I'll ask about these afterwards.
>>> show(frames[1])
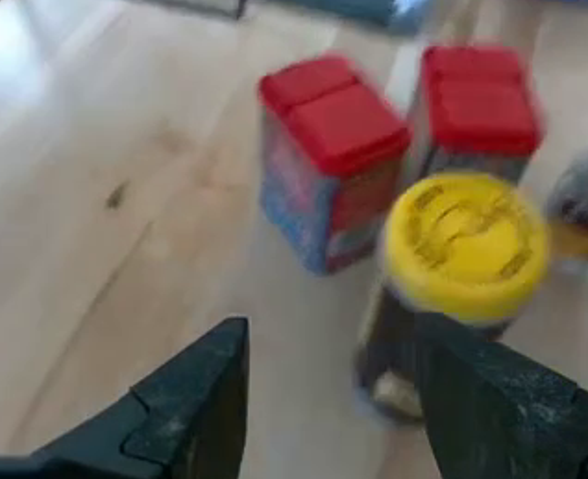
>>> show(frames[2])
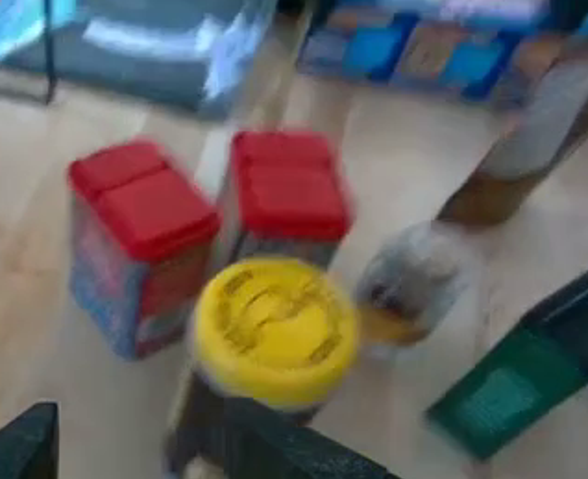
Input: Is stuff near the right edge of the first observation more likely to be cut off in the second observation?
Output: No.
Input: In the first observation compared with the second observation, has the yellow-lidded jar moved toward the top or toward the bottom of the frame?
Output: Toward the top.
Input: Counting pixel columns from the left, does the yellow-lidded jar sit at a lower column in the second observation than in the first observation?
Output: Yes.
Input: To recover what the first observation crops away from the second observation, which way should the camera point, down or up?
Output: Up.
